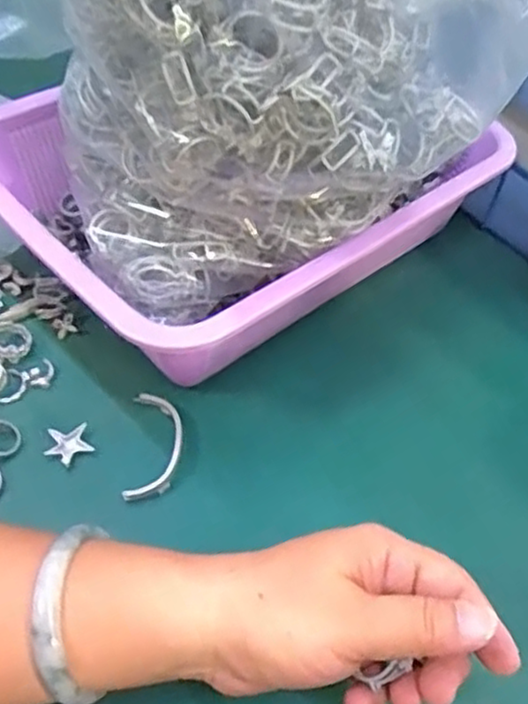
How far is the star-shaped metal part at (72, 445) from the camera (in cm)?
36.9
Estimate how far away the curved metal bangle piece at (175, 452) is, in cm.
37.5
